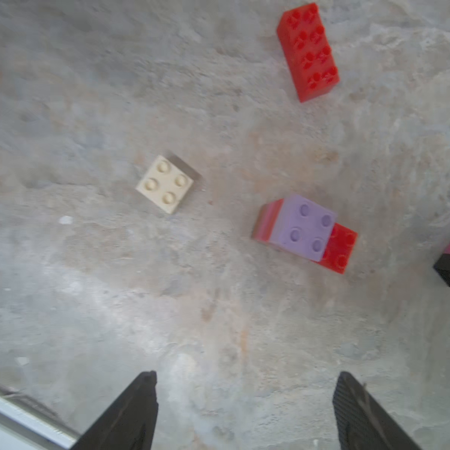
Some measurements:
If the lilac square lego brick near x=305, y=221 and the cream square brick near x=165, y=185 swapped places, which way would the cream square brick near x=165, y=185 have to move across the image, right or left? Right
Does nudging the lilac square lego brick near x=305, y=221 toward the right edge of the picture mean closing in on the cream square brick near x=165, y=185 sideways? No
